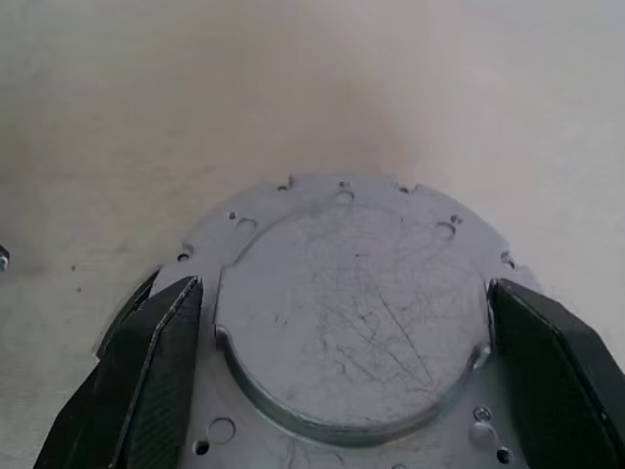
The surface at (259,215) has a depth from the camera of 11.1 cm.
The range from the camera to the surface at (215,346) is 9.5 cm.
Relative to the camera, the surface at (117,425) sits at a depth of 6.3 cm.
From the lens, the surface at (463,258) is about 10.3 cm away.
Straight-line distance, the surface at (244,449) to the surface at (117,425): 2.6 cm.
